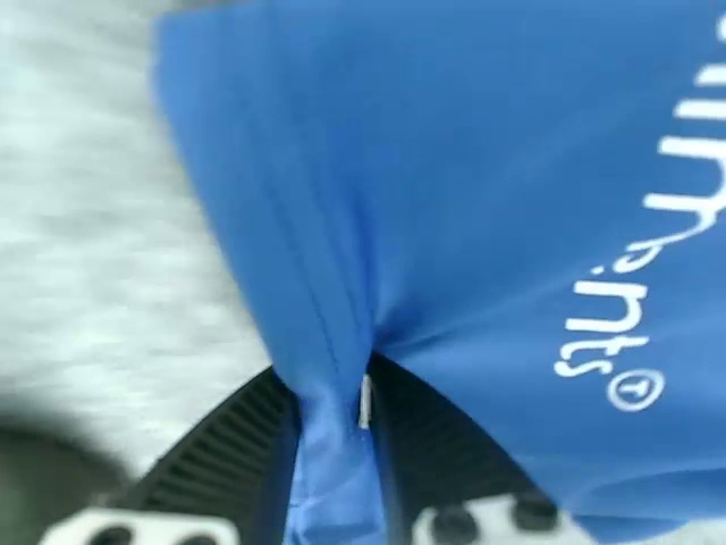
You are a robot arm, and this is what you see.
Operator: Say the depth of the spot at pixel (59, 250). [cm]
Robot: 10.1 cm or so.
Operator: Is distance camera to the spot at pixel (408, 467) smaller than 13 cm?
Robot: yes
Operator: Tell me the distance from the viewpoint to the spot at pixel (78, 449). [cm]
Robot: Estimated at 13.0 cm.
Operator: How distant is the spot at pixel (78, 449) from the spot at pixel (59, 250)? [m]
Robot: About 0.058 m, straight-line.
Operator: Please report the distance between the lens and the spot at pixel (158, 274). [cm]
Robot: The depth is 10.6 cm.
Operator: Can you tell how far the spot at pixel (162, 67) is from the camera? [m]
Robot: I'd say 0.083 m.
